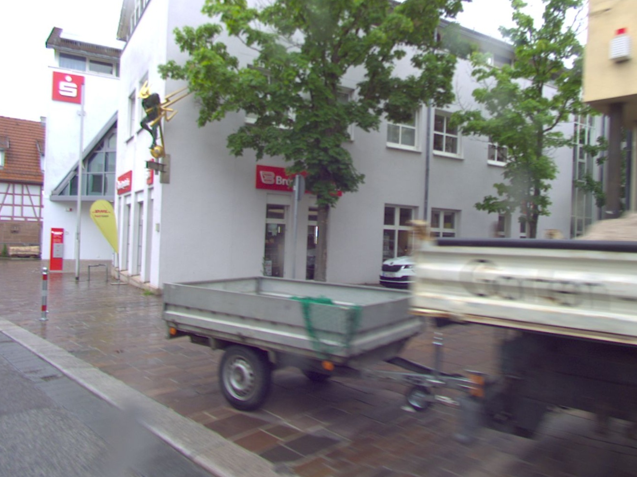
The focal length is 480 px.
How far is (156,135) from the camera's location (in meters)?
12.0

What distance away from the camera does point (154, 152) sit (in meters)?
13.3

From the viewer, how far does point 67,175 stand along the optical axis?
20923 millimetres

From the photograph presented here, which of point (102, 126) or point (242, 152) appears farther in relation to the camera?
point (102, 126)

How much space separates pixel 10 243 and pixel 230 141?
30.6 m

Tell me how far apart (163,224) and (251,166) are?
2859mm

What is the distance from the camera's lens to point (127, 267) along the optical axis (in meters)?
17.7

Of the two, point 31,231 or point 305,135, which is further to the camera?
point 31,231

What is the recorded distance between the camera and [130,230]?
695 inches

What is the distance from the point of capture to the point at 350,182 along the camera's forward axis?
11.9m

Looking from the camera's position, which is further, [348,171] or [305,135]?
[348,171]

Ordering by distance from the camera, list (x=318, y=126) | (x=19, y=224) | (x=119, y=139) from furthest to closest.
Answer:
(x=19, y=224) → (x=119, y=139) → (x=318, y=126)

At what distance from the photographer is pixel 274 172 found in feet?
45.2

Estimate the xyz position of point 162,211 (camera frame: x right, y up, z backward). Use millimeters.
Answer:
(-3928, 659, -12376)

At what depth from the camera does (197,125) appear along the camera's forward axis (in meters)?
12.8

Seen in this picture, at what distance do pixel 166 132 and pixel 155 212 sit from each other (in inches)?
81.5

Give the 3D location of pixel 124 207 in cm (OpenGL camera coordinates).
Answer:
(-695, 108, -1757)

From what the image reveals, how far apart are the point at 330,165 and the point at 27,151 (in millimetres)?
35499

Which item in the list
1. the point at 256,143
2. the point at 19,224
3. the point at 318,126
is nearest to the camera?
the point at 318,126

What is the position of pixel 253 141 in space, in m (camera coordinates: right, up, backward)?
(-1.65, 2.40, -12.29)

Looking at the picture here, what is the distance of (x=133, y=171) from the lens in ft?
52.1

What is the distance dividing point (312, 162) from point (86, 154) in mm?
12338

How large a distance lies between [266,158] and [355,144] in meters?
3.17
